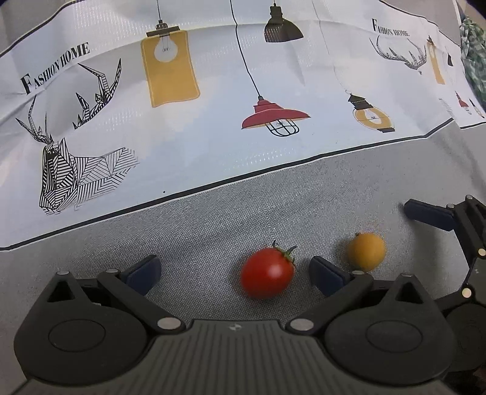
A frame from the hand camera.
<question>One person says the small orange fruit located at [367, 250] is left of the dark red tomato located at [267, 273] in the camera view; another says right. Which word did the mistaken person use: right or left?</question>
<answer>Left.</answer>
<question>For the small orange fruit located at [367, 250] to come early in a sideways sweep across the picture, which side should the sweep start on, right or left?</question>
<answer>Right.</answer>
